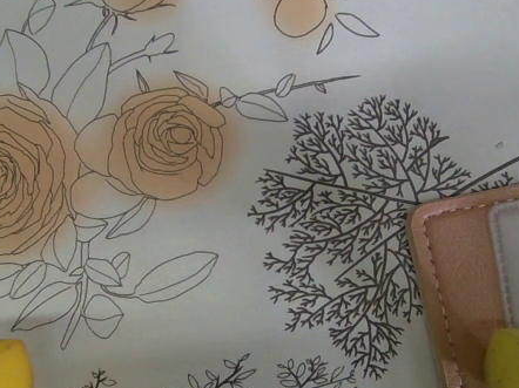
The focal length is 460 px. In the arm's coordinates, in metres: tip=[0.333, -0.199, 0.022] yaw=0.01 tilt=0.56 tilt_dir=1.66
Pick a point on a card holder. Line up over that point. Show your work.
Card holder: pixel (462, 251)
Going straight down, the gripper lands at: (258, 350)
Error right in the picture ≈ 0.043 m
Error up in the picture ≈ 0.021 m
Picture right, in the arm's axes = (cos(yaw), sin(yaw)) = (cos(0.01), sin(0.01)) = (1.000, 0.010)
Picture up, in the arm's axes = (-sin(yaw), cos(yaw)) = (-0.010, 1.000)
Move = error right × picture right + error up × picture up = 0.043 × (1.000, 0.010) + 0.021 × (-0.010, 1.000) = (0.043, 0.021) m
Goal = tip + move = (0.333, -0.199) + (0.043, 0.021) = (0.376, -0.178) m
Distance to move = √(0.043² + 0.021²) = 0.048 m
Lined up before the move (within 0.02 m)? 0.048 ≥ 0.02, so no
